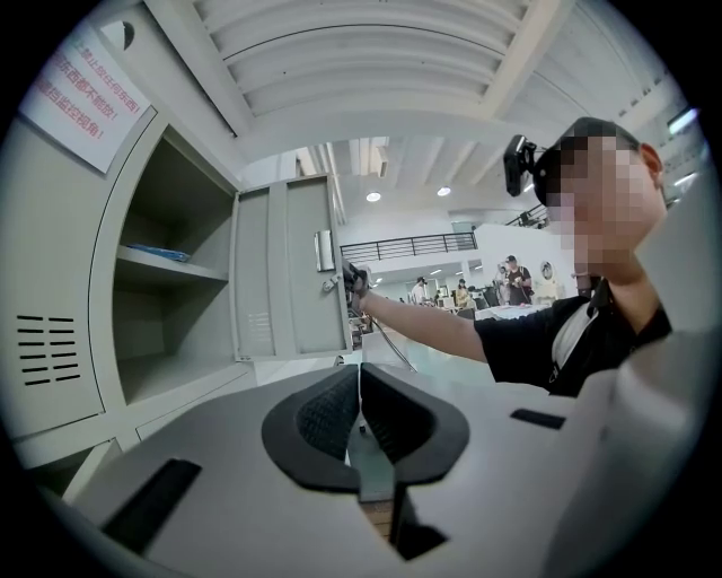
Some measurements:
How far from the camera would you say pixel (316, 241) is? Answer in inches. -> The depth is 14 inches.
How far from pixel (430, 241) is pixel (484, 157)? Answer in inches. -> I get 146 inches.
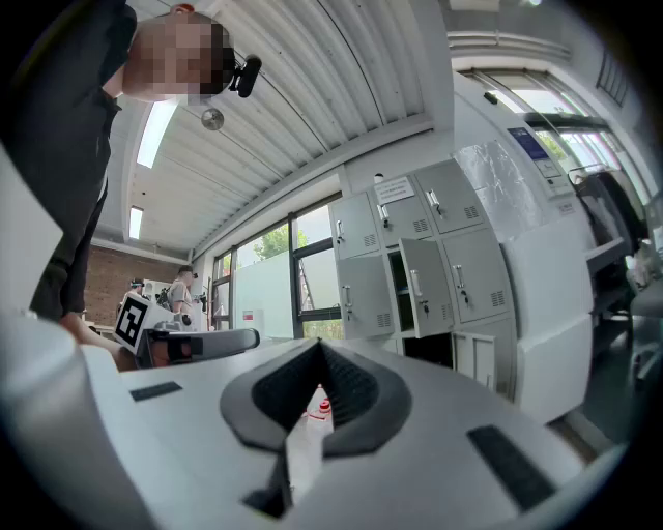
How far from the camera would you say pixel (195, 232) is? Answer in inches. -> The depth is 109 inches.
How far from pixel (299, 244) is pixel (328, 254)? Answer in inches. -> I get 20 inches.
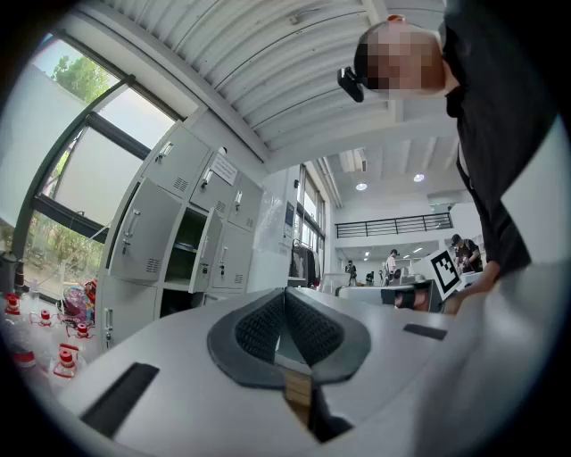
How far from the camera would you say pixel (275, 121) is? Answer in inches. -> The depth is 62 inches.
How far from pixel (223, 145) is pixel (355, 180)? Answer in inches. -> I get 229 inches.
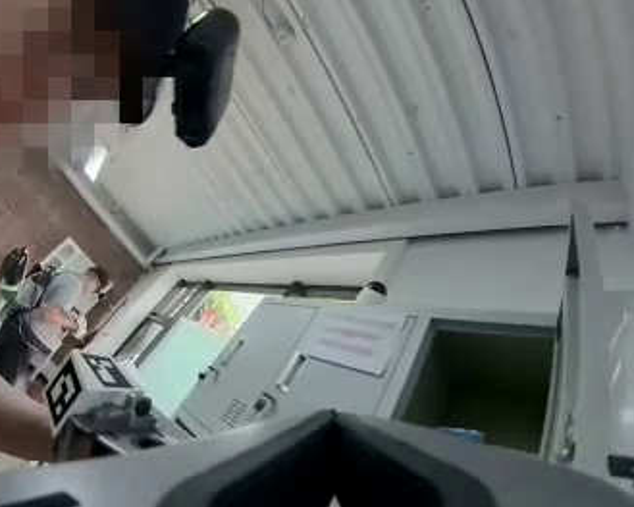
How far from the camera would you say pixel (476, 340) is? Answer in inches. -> The depth is 20 inches.
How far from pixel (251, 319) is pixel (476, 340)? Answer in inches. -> I get 27 inches.
